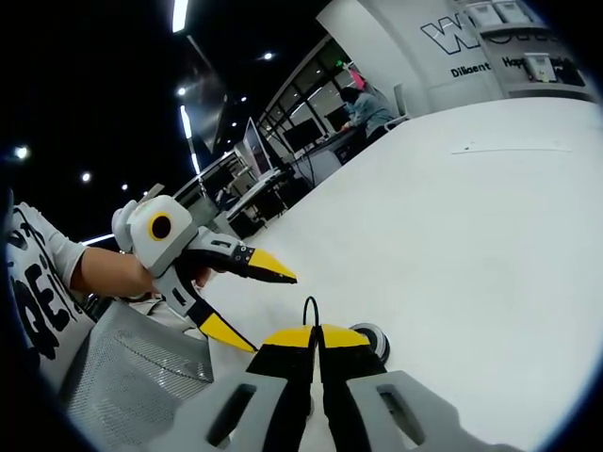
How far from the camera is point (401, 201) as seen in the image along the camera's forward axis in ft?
0.968

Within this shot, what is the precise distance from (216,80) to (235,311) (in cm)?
66.8

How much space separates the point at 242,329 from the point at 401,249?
0.247m

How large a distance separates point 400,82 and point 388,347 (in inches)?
94.89

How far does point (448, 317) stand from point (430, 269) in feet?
0.192

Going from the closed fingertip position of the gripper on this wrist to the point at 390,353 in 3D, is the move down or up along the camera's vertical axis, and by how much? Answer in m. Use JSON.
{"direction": "down", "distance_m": 0.035}

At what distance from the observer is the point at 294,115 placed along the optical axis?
13.371 ft

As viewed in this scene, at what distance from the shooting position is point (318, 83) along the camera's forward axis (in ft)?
10.229

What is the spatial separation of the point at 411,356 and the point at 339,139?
7.023 feet

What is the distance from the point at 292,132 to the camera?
2.446 meters

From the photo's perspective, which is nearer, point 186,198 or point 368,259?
point 368,259

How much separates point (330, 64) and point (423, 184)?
378.7 cm

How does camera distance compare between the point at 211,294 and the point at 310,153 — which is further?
the point at 310,153

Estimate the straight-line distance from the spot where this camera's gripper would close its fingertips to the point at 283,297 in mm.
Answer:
159

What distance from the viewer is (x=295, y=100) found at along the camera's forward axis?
148.45 inches

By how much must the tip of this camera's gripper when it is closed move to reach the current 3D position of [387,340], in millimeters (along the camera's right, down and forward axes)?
(56, 25, 6)

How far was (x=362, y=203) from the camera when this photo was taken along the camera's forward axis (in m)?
0.374

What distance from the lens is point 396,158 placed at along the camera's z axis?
1.564 feet

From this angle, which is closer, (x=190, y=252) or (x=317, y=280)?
(x=190, y=252)

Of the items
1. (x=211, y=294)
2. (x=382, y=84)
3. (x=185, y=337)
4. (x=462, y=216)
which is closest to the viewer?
(x=462, y=216)

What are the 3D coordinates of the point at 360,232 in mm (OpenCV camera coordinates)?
(75, 3, 297)

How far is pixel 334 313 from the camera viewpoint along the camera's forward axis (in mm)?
198

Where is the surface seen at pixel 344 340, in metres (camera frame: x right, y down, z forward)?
(0.015, 0.051, 0.081)

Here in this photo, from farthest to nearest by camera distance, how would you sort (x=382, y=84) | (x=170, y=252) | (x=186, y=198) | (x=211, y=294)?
(x=186, y=198)
(x=382, y=84)
(x=211, y=294)
(x=170, y=252)

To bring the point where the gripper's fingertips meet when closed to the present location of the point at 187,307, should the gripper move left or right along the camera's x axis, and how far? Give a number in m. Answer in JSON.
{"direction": "left", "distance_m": 0.117}

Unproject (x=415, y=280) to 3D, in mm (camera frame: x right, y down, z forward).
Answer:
(101, 48, 170)

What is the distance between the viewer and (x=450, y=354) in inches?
3.67
